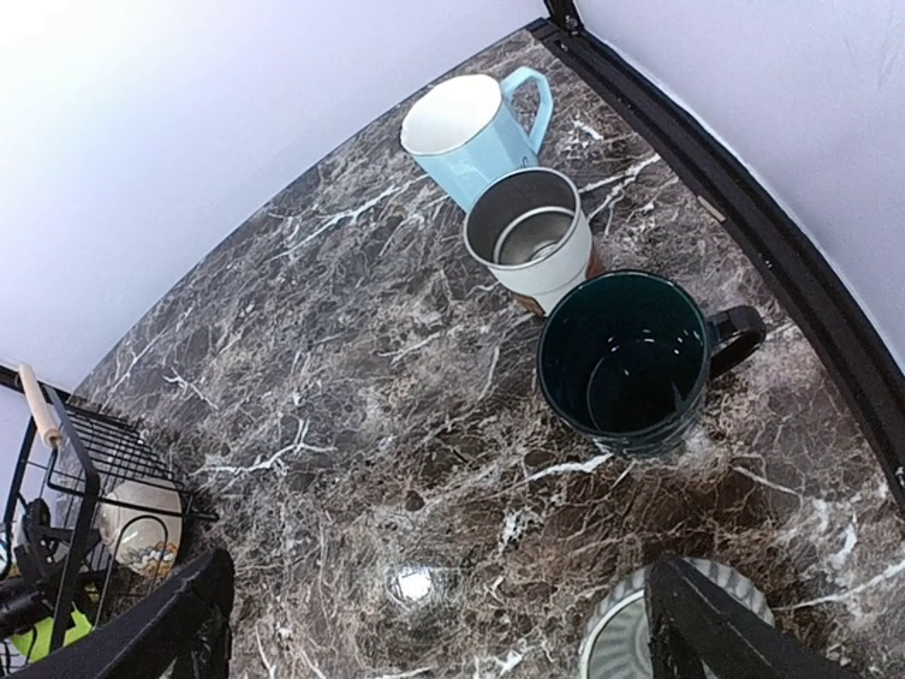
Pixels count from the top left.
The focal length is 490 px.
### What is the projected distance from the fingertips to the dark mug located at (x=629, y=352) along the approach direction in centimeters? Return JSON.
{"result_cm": 20.0}

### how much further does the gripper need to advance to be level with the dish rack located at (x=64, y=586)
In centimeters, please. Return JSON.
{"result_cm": 11.0}

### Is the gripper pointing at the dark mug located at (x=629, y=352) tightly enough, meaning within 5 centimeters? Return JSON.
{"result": false}

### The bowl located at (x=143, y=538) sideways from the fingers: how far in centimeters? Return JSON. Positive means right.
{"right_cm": -29.2}

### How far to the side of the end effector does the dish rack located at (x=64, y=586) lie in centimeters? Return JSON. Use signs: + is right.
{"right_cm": -32.5}

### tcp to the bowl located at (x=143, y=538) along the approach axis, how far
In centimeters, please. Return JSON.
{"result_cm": 20.3}

